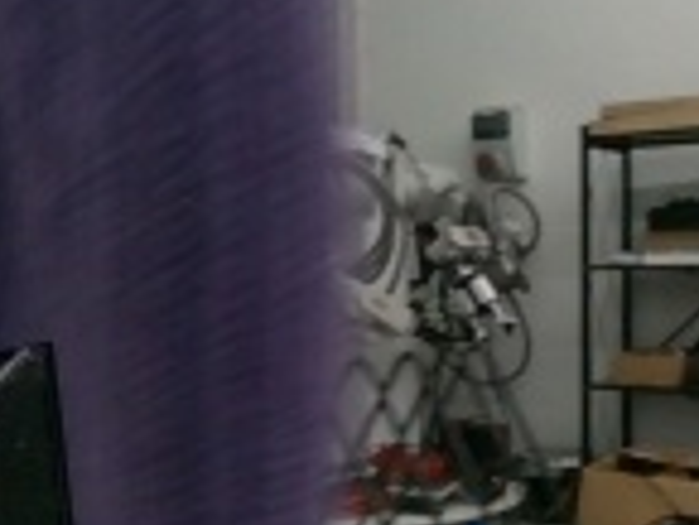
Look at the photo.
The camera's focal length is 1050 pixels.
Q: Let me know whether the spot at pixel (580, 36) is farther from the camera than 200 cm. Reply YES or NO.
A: YES.
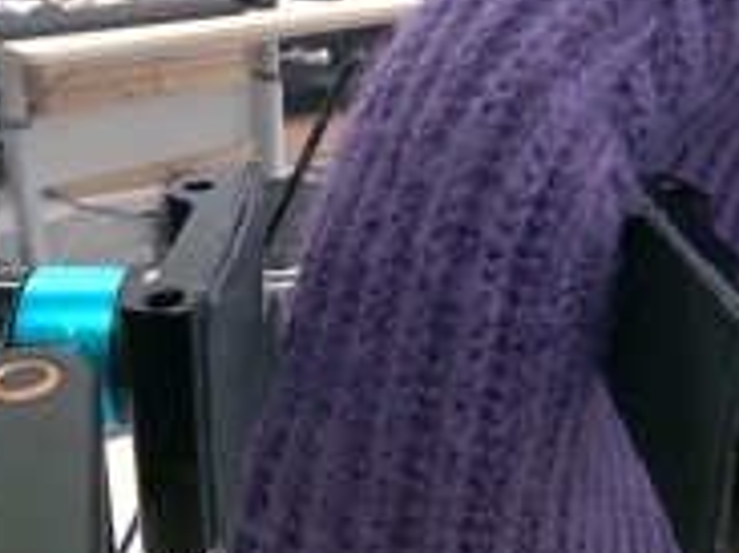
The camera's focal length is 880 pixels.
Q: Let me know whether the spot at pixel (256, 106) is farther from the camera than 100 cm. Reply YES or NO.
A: YES.
